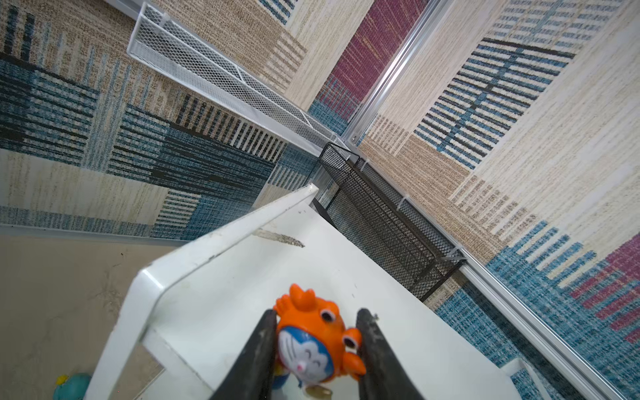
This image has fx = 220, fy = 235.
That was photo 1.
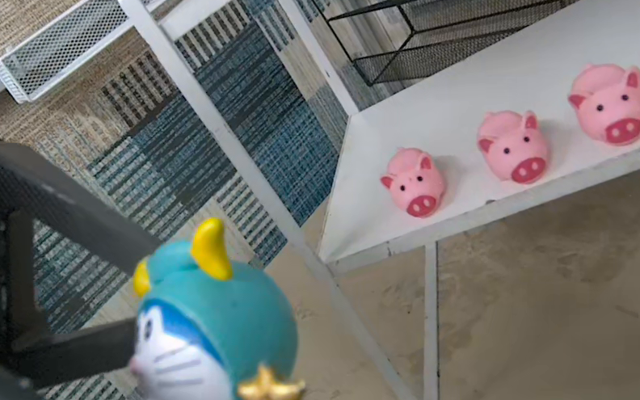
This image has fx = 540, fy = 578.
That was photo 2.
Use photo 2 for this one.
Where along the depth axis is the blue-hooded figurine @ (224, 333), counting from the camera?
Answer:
~8.4 cm
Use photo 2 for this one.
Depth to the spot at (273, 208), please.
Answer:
~33.6 cm
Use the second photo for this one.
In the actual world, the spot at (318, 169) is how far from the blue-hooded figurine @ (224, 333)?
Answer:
~80.1 cm
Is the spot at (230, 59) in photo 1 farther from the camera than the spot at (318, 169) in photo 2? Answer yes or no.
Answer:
No
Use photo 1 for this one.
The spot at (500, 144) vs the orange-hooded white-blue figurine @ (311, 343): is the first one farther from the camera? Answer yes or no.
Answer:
Yes
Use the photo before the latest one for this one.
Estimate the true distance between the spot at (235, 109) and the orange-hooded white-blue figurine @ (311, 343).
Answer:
~38.8 cm
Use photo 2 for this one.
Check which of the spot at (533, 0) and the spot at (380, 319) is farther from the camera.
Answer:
The spot at (533, 0)
